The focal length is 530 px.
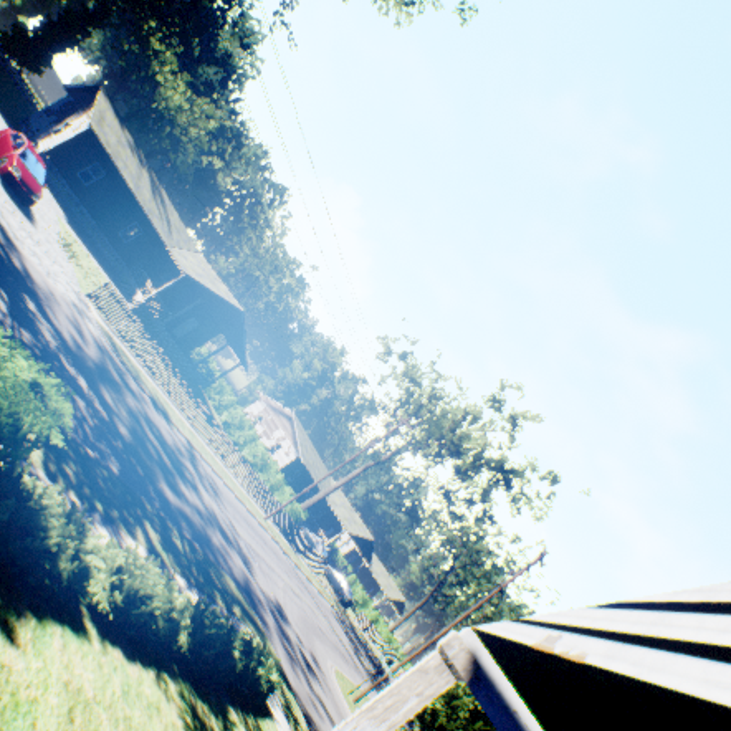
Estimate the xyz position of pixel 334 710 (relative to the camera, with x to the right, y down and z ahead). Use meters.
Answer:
(-1.40, 13.36, 21.71)

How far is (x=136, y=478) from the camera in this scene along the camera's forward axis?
14.2 m

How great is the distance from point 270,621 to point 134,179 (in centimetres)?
2991

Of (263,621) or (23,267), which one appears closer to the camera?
(23,267)

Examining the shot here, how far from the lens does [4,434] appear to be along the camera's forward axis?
5.68 m

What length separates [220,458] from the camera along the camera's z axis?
32328 mm

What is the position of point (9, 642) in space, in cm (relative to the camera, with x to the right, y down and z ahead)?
(-422, 325, 599)

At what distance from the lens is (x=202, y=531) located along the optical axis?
17.9 m

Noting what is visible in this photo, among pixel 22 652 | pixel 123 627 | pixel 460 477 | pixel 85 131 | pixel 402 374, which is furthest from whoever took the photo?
pixel 402 374

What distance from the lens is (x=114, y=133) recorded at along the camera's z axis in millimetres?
33720

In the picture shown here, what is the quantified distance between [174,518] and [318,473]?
4883 cm

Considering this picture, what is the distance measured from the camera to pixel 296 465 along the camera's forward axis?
58.9 m

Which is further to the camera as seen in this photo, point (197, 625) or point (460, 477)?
point (460, 477)

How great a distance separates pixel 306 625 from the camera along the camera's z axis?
26952mm

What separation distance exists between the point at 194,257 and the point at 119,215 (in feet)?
25.6

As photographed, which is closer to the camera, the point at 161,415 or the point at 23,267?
the point at 23,267

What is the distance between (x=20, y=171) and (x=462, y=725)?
30.7 m

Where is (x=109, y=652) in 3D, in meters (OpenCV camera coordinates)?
(-3.97, 4.39, 8.03)

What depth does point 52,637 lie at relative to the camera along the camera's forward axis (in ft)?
22.4

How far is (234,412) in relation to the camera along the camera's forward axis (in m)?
48.6

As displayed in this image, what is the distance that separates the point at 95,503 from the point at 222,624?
357cm

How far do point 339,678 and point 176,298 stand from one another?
1155 inches

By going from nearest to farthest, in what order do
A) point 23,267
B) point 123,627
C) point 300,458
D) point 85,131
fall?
point 123,627
point 23,267
point 85,131
point 300,458
